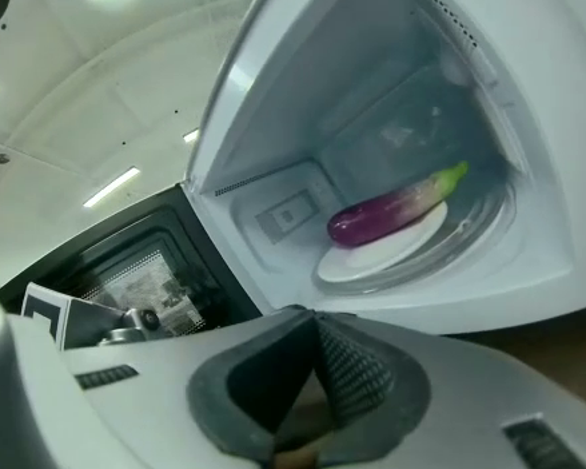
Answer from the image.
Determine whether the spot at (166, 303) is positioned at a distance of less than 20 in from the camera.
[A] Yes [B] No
[A] Yes

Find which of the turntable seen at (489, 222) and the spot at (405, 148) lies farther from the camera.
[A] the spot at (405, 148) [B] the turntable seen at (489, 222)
[A] the spot at (405, 148)

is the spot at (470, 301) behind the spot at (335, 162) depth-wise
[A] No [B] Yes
[A] No

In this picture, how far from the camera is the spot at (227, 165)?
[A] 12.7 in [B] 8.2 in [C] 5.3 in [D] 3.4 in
[B] 8.2 in

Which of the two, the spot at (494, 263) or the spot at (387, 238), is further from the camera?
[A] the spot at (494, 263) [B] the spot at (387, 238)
[B] the spot at (387, 238)

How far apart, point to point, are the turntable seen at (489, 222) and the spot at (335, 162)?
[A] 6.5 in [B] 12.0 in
[B] 12.0 in

